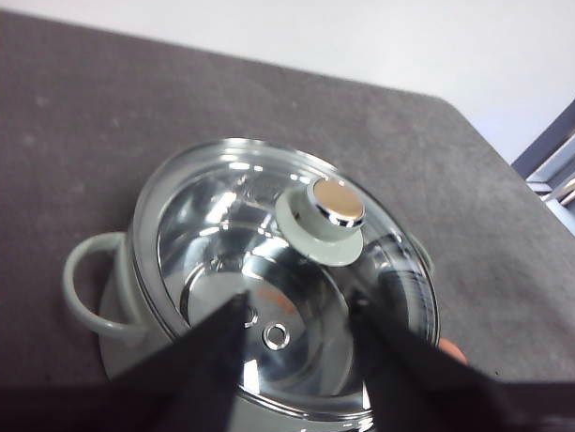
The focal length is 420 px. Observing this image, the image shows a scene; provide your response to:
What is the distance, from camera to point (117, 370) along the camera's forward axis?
292 mm

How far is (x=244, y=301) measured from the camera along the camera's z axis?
0.488ft

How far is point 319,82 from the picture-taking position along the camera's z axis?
87.3 centimetres

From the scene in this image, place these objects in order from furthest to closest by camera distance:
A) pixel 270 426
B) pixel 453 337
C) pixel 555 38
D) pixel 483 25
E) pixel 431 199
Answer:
pixel 555 38 → pixel 483 25 → pixel 431 199 → pixel 453 337 → pixel 270 426

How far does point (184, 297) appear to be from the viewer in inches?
13.97

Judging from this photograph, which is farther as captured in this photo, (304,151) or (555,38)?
(555,38)

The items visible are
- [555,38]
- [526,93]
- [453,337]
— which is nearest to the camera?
[453,337]

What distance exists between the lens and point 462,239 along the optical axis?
0.702 meters

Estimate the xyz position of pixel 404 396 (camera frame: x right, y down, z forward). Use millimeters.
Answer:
(23, 36, 84)

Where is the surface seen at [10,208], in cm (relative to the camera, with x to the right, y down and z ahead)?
(-25.5, -0.7, 40.2)

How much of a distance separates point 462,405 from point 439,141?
37.31 inches

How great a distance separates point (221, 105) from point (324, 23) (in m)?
0.285

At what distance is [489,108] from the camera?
1182 millimetres

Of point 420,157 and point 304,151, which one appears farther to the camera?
point 420,157

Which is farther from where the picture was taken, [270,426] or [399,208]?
[399,208]

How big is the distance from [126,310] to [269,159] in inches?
7.23

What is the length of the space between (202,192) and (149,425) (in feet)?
0.930

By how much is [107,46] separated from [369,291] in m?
0.531

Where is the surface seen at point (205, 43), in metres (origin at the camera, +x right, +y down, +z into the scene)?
(-0.139, -0.294, 0.734)

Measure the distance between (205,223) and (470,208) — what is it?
59.4cm

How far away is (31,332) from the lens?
0.339 meters

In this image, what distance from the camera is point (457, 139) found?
98.9 centimetres

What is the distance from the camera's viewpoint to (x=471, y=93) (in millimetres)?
1108
